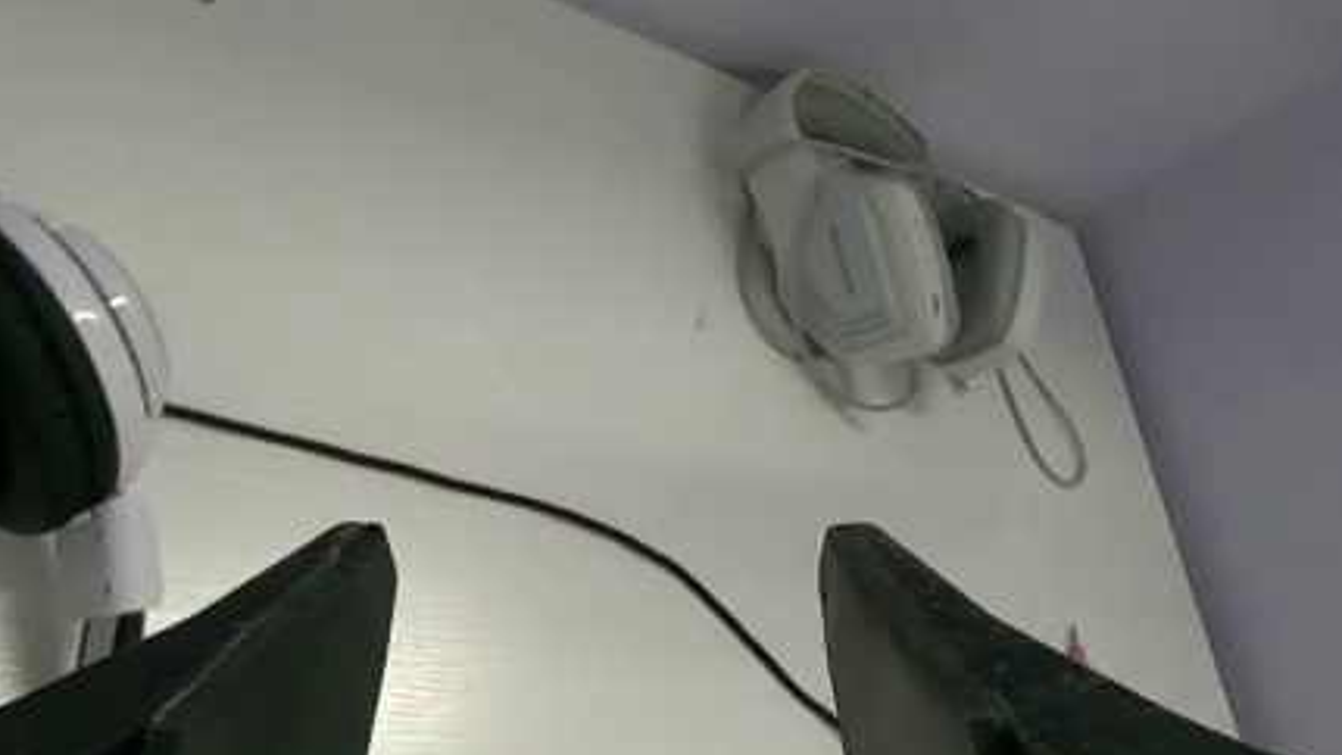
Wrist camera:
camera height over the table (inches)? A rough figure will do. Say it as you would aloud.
sixteen inches

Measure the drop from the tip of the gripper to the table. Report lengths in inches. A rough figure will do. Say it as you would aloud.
eleven inches

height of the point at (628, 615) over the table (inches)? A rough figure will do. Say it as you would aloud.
zero inches

